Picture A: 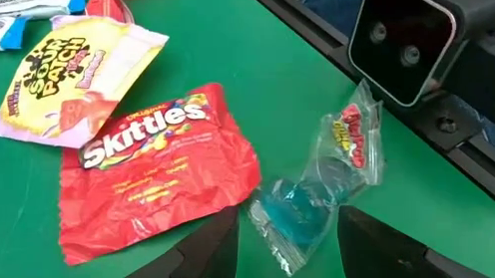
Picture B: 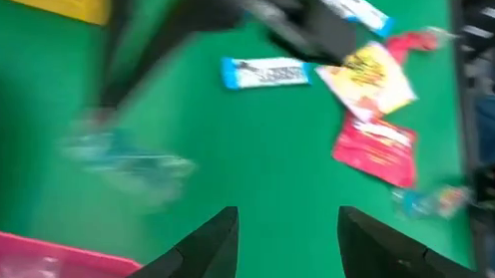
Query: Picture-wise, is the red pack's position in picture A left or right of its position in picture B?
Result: Left
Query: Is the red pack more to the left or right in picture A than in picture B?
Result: Left
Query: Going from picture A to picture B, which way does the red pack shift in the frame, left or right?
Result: Right
